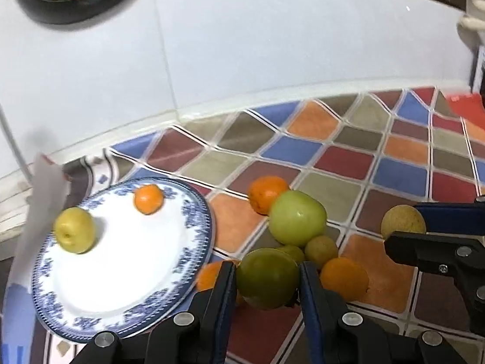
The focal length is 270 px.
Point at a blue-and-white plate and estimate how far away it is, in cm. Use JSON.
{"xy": [143, 263], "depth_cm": 22.9}
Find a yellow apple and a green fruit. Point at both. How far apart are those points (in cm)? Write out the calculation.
Yellow apple: at (75, 226), depth ~ 21.9 cm
Green fruit: at (295, 218), depth ~ 21.2 cm
Difference in the image plane ~ 21.6 cm
Depth difference = 21.9 - 21.2 = 0.7 cm
Straight-line distance = sqrt(difference in the image plane**2 + depth difference**2) = sqrt(21.6**2 + 0.7**2) = 21.6 cm
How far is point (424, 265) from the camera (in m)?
0.113
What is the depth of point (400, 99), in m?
0.438
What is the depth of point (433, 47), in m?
0.429
